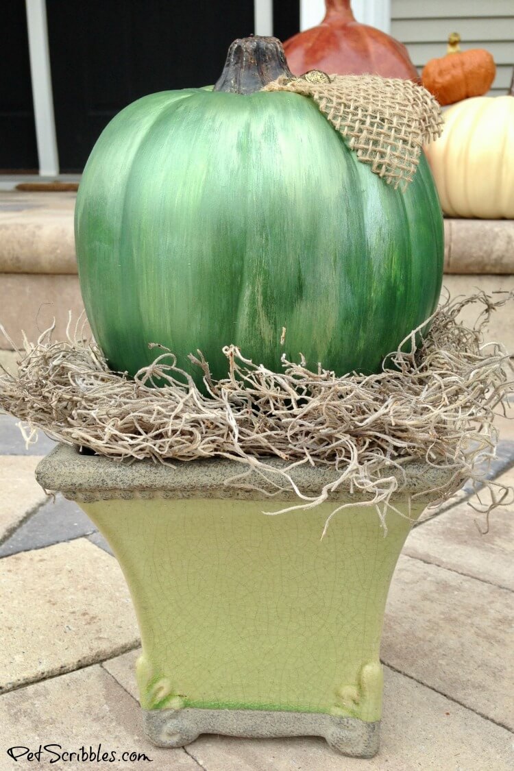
Give me the range from the camera to the planter foot. Tell me briefly.
Roughly 0.820 m.
Estimate depth: point 434,467. Tell me briefly.
0.724 m from the camera.
What is the direct line distance between the burlap bow at 373,117 and the green painted pumpkin at 248,236? Tell me briefly.
Best guess: 0.120 m.
Using depth, how far is the planter rim at 208,478 from the green ceramic planter at 246,597? Tell me briefly.
Just about 0.110 m.
Which object lies further away from the lens, point 6,620 or the burlap bow? Answer in a sentence.
Point 6,620 is the farther one.
From this vantage point, how far off is the green painted pumpkin at 248,236? Tell me briefly.
About 0.725 m from the camera.
How far are point 353,523 and the planter foot at 260,728 from each other? Answer in a sentence.
The distance is about 0.173 m.
